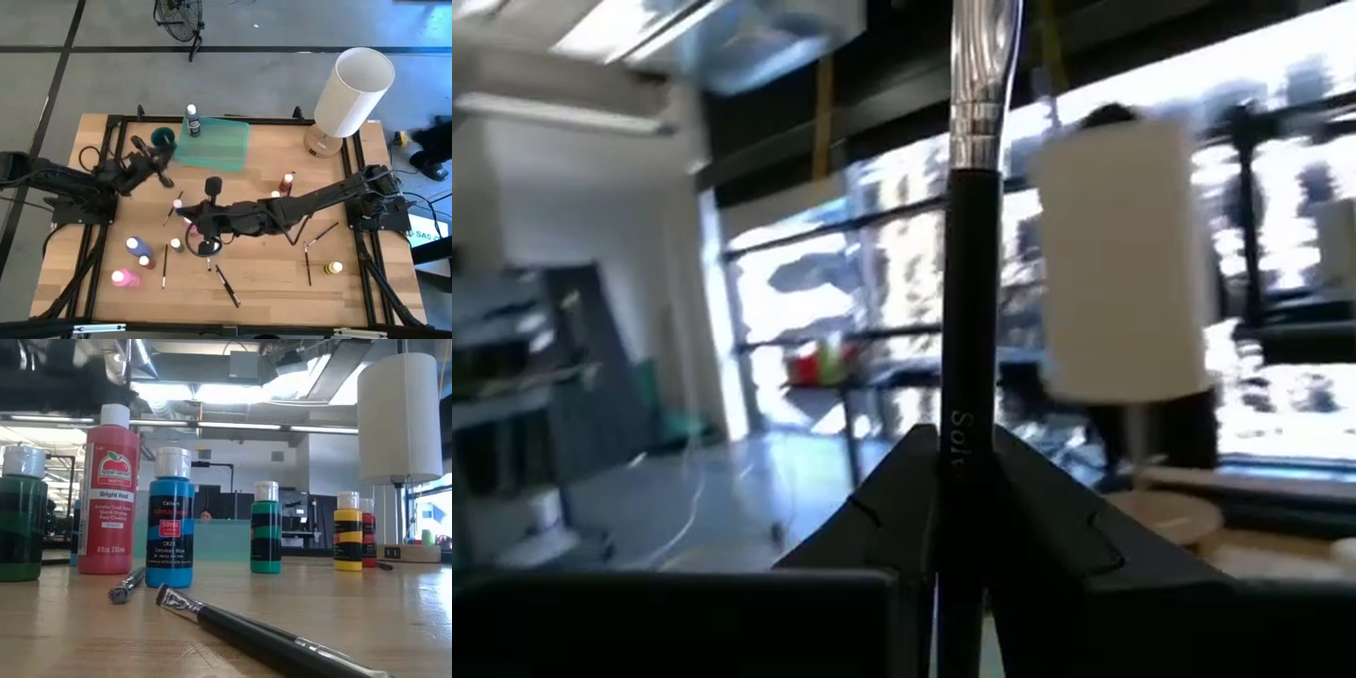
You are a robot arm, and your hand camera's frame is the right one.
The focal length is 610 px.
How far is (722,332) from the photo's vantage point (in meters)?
4.910

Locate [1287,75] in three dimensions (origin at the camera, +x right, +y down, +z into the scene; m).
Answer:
(1.779, -1.220, 2.837)

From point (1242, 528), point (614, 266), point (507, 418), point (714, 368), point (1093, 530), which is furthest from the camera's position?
point (714, 368)

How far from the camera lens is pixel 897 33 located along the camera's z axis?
3799mm

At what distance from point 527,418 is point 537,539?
62.8cm

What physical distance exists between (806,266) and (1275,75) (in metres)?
3.152

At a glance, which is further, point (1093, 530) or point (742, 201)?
point (742, 201)

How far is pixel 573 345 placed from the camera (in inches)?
117.65

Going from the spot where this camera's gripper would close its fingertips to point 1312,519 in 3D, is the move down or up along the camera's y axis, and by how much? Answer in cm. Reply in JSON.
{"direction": "down", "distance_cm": 16.1}

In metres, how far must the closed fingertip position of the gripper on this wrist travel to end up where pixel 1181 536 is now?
0.558

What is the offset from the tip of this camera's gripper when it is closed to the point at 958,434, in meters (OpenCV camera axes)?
(0.000, -0.006, -0.019)

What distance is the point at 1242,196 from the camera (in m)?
1.101

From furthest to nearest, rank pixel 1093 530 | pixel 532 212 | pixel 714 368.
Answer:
pixel 714 368 → pixel 532 212 → pixel 1093 530

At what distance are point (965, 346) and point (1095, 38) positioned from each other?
3.628 metres

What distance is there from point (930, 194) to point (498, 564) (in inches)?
122.81

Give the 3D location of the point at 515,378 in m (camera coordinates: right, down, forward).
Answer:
(-1.830, 0.182, 2.819)

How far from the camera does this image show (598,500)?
3959 millimetres

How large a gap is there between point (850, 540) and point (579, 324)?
3369mm

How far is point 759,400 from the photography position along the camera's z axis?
5.040 meters

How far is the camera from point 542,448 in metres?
3.178

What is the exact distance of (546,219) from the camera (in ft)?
12.767

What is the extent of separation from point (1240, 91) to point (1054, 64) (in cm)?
94.9

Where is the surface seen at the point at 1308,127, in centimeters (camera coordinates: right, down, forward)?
(73.1, -38.4, 110.6)

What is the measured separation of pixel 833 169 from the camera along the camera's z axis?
4408 mm

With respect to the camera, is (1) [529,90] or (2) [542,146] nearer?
(1) [529,90]

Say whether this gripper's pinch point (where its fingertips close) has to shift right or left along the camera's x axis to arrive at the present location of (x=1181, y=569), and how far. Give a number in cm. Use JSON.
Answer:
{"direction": "right", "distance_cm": 1.8}

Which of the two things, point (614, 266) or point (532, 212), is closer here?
point (532, 212)
